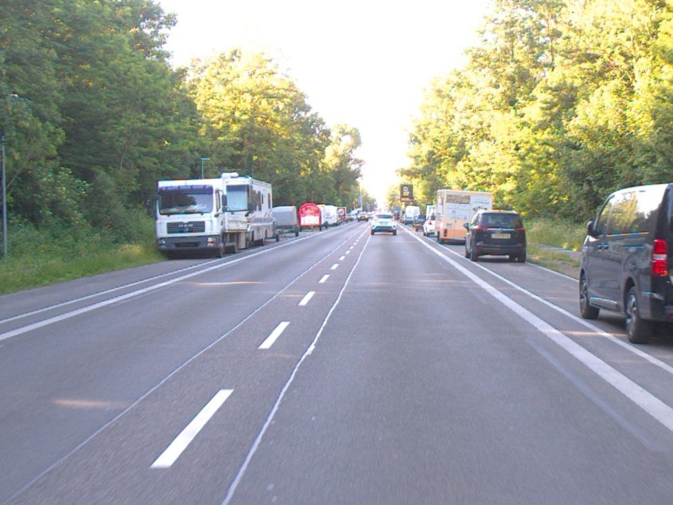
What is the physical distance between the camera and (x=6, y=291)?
80.0ft

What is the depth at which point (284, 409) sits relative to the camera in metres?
8.71

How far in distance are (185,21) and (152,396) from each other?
68.4 metres

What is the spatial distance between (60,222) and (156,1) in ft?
113

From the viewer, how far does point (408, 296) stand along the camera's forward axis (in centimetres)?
2018

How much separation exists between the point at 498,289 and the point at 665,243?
33.3 feet

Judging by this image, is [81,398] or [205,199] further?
[205,199]

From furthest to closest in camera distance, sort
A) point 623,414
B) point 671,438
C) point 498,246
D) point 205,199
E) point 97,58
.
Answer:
point 97,58
point 205,199
point 498,246
point 623,414
point 671,438

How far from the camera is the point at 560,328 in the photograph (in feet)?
49.4

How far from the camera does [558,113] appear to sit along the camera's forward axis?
57.6 meters

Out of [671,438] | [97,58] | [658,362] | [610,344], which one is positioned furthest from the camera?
[97,58]

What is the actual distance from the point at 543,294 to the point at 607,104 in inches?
1090

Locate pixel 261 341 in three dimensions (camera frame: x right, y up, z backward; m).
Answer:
(-0.89, -1.01, -13.35)

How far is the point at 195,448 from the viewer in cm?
732

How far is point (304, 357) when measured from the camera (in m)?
11.9

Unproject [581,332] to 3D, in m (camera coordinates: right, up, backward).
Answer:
(3.27, -1.02, -14.64)

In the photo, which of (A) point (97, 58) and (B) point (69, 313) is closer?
(B) point (69, 313)

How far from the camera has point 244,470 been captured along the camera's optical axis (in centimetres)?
670

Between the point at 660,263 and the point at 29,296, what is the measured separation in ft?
48.0

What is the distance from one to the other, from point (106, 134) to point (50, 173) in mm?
5479

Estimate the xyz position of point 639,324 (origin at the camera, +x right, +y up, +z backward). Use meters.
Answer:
(3.72, -0.85, -13.39)

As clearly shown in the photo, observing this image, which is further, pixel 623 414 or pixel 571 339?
pixel 571 339

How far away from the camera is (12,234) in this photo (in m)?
41.2
